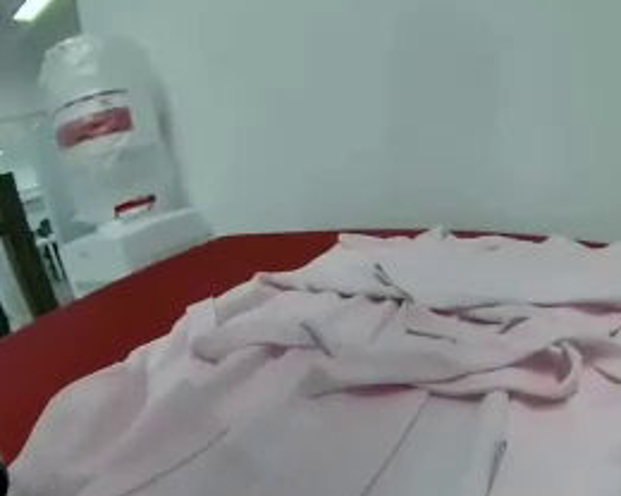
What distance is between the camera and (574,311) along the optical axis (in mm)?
284

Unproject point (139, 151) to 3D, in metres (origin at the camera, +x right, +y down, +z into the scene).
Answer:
(-0.382, -0.241, 0.823)

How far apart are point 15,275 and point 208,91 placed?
175.7 cm

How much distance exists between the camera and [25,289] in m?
1.755

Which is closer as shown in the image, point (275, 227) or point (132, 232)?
point (132, 232)

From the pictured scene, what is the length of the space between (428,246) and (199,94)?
0.676 metres

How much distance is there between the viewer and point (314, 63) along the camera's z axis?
77.2cm

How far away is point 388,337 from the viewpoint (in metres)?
0.275

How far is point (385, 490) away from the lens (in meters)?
0.134

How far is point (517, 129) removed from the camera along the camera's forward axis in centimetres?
63.5

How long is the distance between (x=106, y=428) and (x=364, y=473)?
0.159 metres

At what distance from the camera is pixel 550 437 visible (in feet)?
0.490

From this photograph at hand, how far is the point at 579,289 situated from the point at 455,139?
0.439 m

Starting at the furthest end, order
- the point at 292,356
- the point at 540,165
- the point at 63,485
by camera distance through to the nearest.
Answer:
the point at 540,165
the point at 292,356
the point at 63,485

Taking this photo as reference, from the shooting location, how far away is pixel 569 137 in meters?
0.595

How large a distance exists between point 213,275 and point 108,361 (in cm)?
26.9

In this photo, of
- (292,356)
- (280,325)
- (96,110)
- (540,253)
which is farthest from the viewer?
(96,110)

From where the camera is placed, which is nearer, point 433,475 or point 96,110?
point 433,475

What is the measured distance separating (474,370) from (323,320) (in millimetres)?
134

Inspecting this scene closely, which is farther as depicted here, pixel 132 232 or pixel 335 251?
pixel 132 232

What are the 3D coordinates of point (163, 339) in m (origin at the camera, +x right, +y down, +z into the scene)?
(-0.132, 0.076, 0.302)

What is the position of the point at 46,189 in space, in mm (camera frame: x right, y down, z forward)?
(-2902, -861, 3687)

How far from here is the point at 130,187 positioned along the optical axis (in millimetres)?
821
